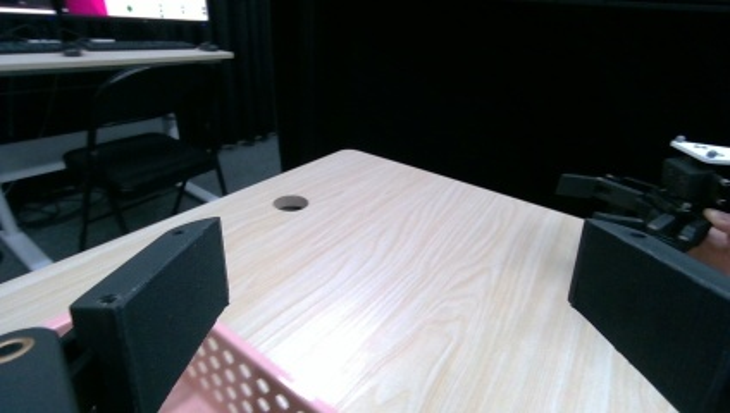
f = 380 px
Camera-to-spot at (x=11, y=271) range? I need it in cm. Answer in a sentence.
It's roughly 144 centimeters from the lens.
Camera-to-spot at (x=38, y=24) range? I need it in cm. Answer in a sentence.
It's roughly 146 centimeters from the lens.
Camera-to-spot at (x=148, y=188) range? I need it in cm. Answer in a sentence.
It's roughly 129 centimeters from the lens.
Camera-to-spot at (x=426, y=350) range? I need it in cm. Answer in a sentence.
It's roughly 32 centimeters from the lens.
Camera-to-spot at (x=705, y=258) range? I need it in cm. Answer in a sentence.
It's roughly 34 centimeters from the lens.
